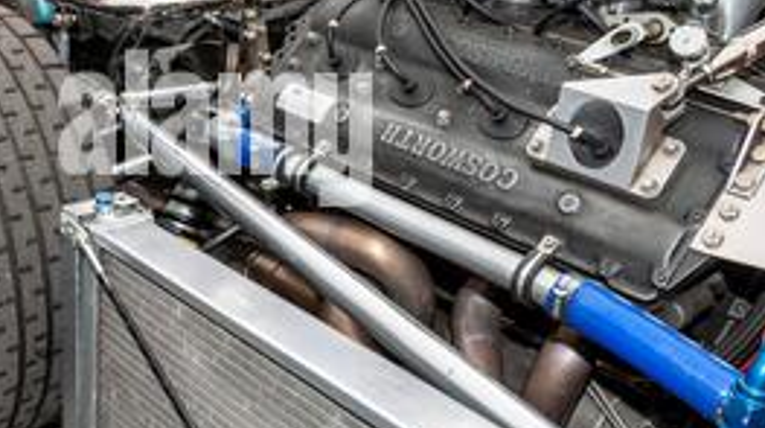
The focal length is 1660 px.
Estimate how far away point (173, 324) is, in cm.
155.3
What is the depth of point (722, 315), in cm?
161.6
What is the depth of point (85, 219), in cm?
162.9
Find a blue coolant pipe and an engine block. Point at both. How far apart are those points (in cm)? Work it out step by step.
Blue coolant pipe: at (696, 374), depth ≈ 140.5 cm
Engine block: at (498, 149), depth ≈ 169.3 cm
Offset across the image ≈ 22.6 cm
Depth offset = 169.3 - 140.5 = 28.8 cm
Distance = sqrt(offset across the image^2 + depth offset^2) = sqrt(22.6^2 + 28.8^2) = 36.6 cm
